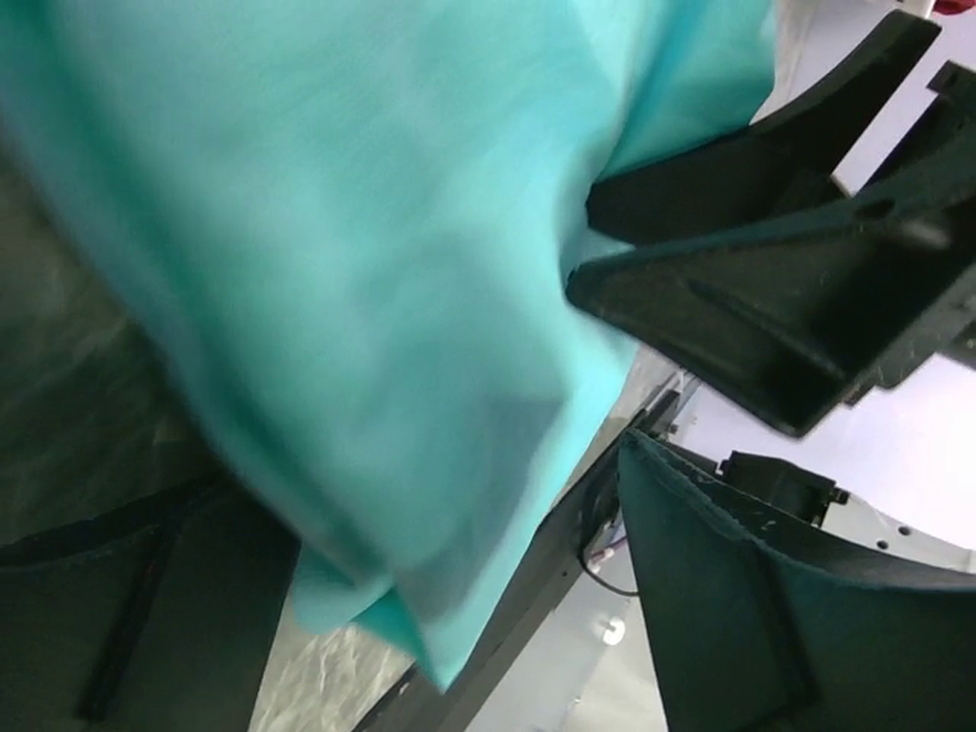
Ignoring left-right and up-down, how far ahead of the fingers along the gripper's pointing direction is the teal cloth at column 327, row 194, in cm? Digits only.
Answer:
1.3
gripper to the teal cloth: go left or go right?
Answer:
left
